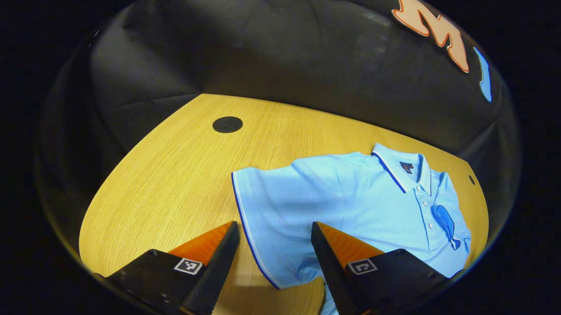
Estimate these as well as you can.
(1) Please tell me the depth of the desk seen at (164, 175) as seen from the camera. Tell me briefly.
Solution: About 16 cm from the camera.
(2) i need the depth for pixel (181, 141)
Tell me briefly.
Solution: It's 21 cm away.
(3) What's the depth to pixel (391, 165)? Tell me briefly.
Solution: Maybe 21 cm.
